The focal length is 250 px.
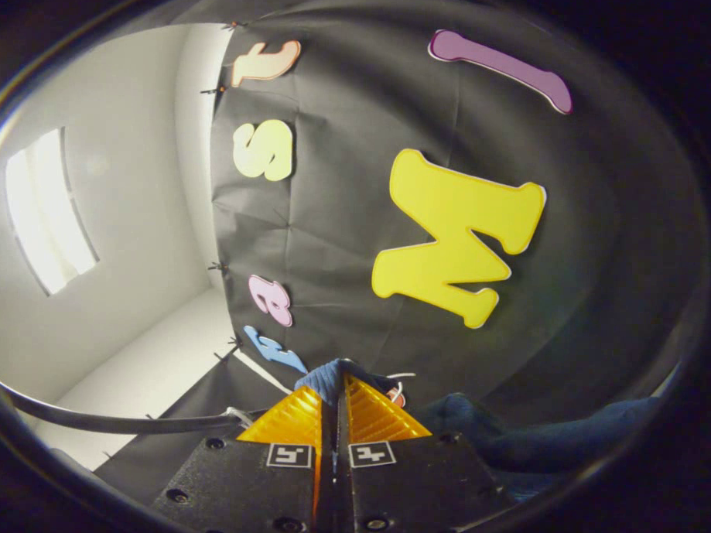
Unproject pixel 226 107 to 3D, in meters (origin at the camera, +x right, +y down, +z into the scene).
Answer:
(-0.447, -0.673, 0.634)

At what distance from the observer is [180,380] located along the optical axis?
1.442 metres

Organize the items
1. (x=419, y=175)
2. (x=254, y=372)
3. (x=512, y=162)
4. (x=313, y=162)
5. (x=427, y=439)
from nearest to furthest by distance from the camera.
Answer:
(x=427, y=439) → (x=512, y=162) → (x=419, y=175) → (x=313, y=162) → (x=254, y=372)

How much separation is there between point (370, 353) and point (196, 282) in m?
2.182

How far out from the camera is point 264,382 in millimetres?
1151

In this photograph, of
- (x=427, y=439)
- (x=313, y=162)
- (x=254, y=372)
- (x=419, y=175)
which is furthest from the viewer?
(x=254, y=372)

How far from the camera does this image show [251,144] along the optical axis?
0.649 metres

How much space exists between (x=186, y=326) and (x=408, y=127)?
252.1cm

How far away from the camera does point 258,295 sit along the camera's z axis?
0.938 m

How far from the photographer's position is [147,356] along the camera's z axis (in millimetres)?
1515

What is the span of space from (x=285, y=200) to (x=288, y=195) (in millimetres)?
24

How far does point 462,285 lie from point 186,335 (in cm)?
238.8

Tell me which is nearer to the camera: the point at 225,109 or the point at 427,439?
the point at 427,439

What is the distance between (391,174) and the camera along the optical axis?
1.536ft

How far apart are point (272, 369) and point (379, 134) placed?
1.282 m

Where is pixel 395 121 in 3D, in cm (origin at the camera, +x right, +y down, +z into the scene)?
(8.8, -32.8, 41.5)

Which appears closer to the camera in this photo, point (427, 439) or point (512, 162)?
point (427, 439)

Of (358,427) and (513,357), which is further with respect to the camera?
(513,357)

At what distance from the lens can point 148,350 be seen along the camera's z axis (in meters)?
1.568

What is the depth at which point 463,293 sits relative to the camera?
1.554 feet

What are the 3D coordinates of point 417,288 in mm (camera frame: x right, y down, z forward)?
(136, 53, 528)

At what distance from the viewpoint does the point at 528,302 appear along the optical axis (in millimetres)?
405

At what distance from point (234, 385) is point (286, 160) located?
1.270 m
